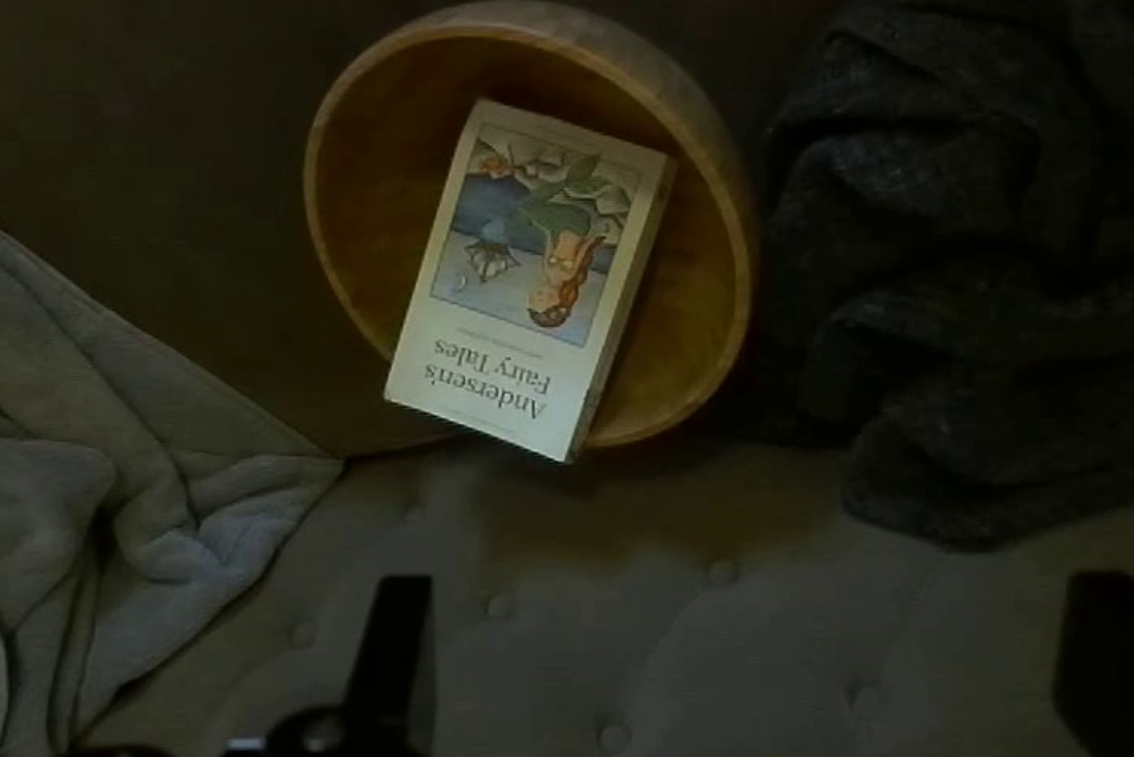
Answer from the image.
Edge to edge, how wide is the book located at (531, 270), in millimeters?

132 millimeters, roughly.

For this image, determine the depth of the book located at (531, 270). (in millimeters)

Estimated at 709 millimeters.

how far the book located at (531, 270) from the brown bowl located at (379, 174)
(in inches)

About 4.4 inches.

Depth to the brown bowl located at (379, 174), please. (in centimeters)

72.3 centimeters.

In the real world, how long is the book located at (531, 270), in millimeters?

around 191 millimeters

